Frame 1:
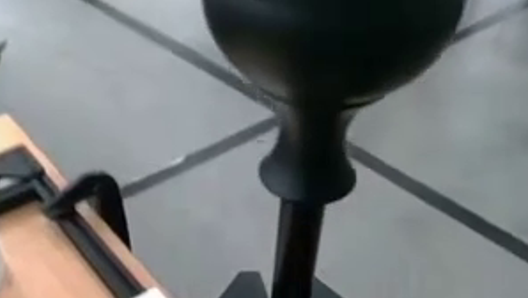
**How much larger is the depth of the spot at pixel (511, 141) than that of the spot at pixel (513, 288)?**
0.6 meters.

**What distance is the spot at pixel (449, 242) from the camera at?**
1.8 meters.

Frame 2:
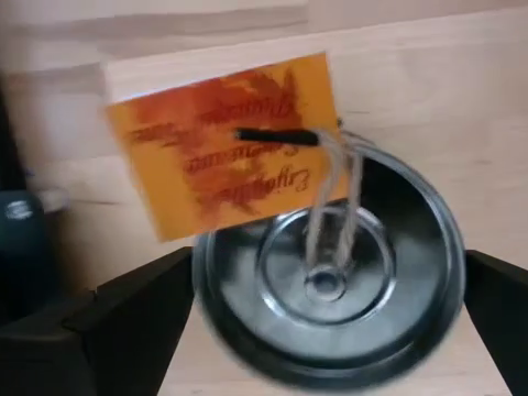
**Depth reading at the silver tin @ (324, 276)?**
0.1 meters.

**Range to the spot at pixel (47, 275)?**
0.2 meters.

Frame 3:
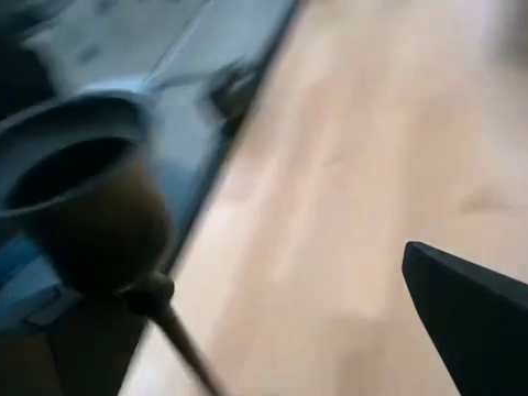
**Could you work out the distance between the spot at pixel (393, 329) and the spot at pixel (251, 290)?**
0.1 meters.

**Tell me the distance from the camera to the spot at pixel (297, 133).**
0.4 meters.

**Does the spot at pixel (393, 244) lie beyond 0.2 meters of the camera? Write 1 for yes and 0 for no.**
1

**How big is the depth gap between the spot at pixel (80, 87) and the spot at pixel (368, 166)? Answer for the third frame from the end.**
0.5 meters.

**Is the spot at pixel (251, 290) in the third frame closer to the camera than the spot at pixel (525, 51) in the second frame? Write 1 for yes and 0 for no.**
0

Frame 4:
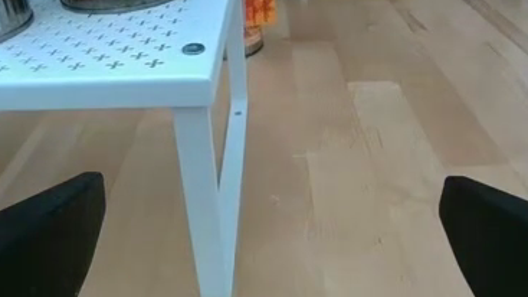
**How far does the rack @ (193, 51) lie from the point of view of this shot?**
0.2 meters.

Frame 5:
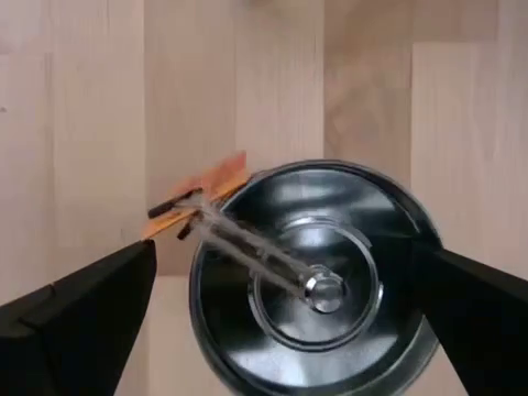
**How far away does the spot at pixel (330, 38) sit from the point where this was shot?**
0.2 meters.

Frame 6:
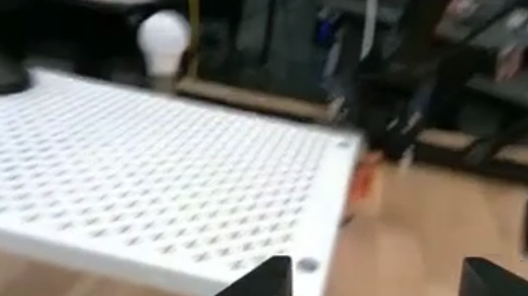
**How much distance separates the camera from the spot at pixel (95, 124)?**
0.4 meters.

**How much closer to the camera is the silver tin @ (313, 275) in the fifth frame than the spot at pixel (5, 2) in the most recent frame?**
2.3 meters.

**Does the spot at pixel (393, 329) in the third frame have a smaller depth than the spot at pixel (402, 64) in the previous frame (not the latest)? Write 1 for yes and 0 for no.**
0

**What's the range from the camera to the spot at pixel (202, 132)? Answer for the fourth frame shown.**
0.2 meters.

